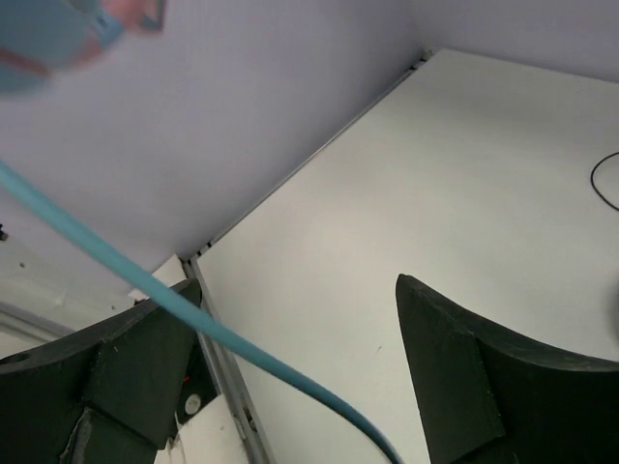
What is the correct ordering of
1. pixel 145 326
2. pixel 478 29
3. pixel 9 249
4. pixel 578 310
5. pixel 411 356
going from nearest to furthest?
pixel 145 326 < pixel 411 356 < pixel 578 310 < pixel 9 249 < pixel 478 29

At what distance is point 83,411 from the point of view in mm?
73

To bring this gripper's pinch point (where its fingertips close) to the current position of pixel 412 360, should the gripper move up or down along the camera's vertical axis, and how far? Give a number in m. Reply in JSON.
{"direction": "down", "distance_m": 0.022}

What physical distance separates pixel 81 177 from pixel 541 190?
75.3 centimetres

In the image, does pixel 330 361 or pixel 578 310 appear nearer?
pixel 578 310

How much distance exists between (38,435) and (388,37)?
35.63 inches

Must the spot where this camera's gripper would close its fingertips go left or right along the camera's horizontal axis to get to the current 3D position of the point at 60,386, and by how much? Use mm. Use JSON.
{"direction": "left", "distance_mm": 39}

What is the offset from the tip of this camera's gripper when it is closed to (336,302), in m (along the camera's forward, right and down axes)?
(0.413, 0.041, 0.079)

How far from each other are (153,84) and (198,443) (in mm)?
588

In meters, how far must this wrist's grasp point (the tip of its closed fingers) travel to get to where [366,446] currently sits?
0.36

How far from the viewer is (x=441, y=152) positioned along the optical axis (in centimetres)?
63.3

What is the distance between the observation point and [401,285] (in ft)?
0.47

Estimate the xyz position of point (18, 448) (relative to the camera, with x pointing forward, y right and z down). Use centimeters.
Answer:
(6.1, -4.7, 3.4)

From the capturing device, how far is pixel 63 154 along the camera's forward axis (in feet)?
2.17

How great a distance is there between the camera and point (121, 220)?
0.77 metres

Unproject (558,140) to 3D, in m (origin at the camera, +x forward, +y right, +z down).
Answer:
(0.535, 0.350, -0.134)

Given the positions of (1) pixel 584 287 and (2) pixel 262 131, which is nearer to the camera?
(1) pixel 584 287

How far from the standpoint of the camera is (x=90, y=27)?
589 millimetres

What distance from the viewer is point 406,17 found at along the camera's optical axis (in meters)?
0.81

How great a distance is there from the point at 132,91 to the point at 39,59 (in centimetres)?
13.4

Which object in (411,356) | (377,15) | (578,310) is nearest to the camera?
(411,356)

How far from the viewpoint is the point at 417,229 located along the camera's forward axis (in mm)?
565

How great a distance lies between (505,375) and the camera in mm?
65

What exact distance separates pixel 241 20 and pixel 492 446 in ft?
2.48

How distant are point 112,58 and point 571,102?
72.3 centimetres

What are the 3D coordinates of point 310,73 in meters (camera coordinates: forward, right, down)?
(0.783, -0.001, -0.331)

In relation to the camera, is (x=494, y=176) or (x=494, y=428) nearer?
(x=494, y=428)
